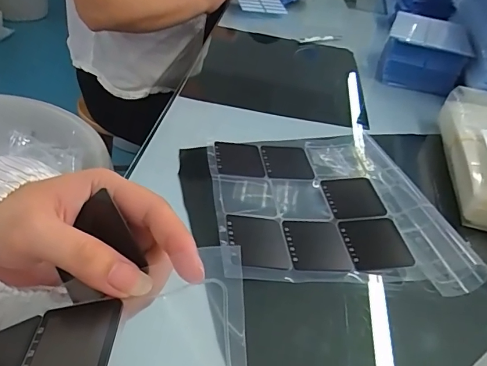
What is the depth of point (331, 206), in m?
0.400
